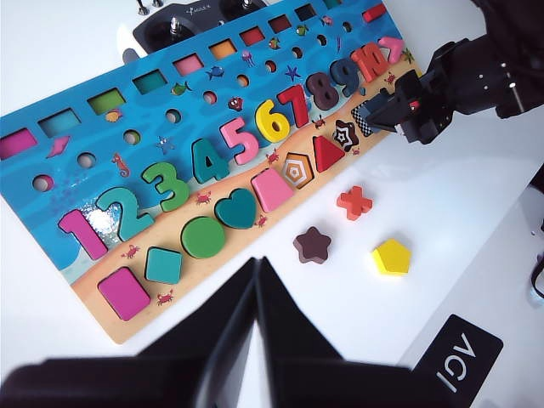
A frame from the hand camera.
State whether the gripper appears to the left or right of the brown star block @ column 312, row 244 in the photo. left
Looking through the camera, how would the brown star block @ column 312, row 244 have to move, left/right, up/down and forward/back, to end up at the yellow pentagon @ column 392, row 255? right: 3.1 in, then down: 0.5 in, then forward: 0.8 in
